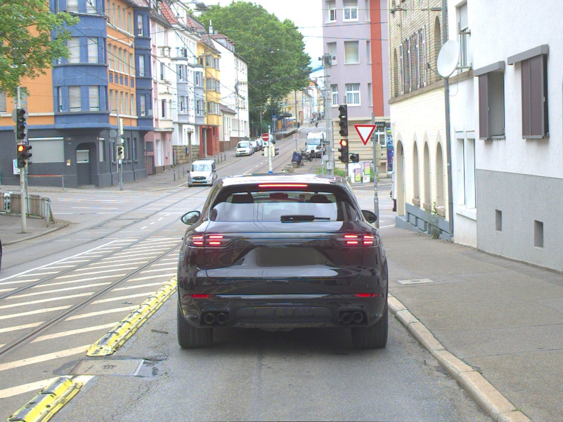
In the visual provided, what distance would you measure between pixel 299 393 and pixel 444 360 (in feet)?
7.16

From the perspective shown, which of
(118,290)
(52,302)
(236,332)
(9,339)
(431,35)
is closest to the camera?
(236,332)

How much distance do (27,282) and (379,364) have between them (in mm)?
12143

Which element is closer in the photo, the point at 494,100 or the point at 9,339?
the point at 9,339

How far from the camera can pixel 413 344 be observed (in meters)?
12.5

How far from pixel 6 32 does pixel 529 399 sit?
151ft

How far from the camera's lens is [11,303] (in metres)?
18.0

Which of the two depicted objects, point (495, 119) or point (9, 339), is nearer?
point (9, 339)

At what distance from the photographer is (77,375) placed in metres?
10.3

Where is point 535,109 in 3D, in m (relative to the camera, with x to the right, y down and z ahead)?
(4.13, -1.64, 19.59)

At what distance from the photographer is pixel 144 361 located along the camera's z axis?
11.2 m

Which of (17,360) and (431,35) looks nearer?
(17,360)

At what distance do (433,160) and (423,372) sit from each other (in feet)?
81.7

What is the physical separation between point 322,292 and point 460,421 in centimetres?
260

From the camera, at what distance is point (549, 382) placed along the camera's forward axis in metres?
9.24

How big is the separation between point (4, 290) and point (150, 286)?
95.6 inches

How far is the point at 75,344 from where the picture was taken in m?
12.5

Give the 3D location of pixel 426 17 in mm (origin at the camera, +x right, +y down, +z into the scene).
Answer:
(4286, -5684, 35571)

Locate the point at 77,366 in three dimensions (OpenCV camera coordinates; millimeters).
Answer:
(-1834, 1392, 10851)

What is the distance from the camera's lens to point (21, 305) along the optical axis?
57.4 ft

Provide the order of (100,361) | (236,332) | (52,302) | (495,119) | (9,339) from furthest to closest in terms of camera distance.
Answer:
(495,119)
(52,302)
(9,339)
(100,361)
(236,332)

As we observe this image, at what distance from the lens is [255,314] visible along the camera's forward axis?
34.0ft

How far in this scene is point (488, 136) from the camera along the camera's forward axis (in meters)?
24.1
